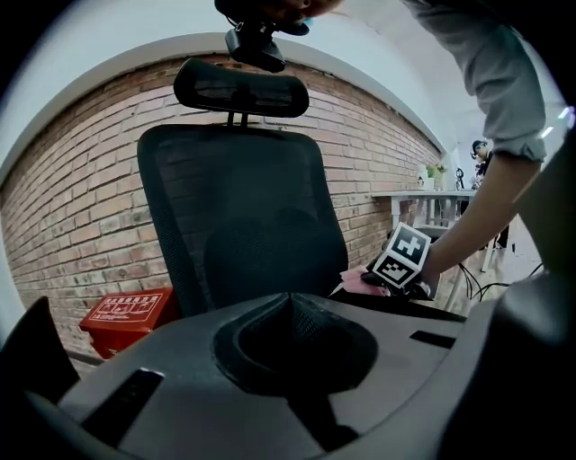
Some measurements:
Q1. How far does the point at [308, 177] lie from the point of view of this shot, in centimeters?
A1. approx. 41.6 centimeters

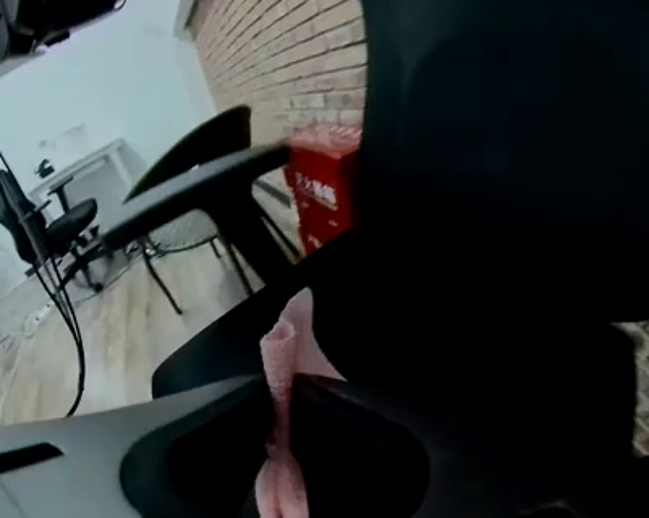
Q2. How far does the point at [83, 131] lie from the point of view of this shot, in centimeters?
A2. approx. 131.6 centimeters

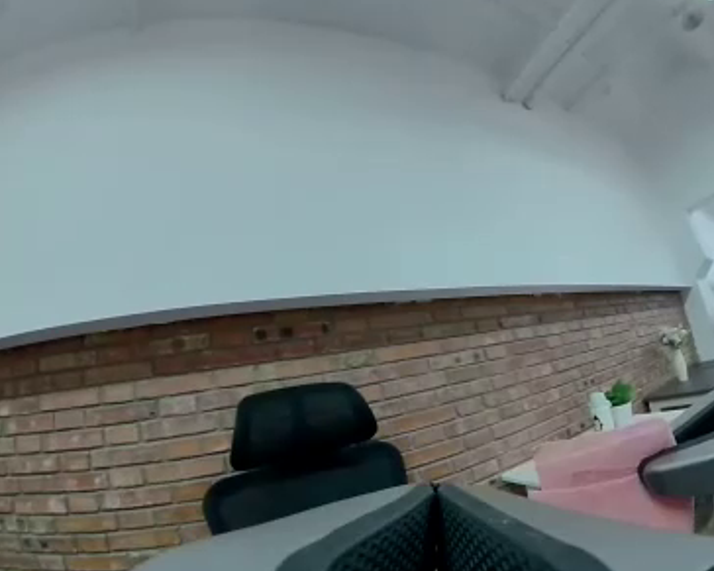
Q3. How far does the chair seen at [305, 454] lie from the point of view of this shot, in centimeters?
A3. approx. 71.6 centimeters

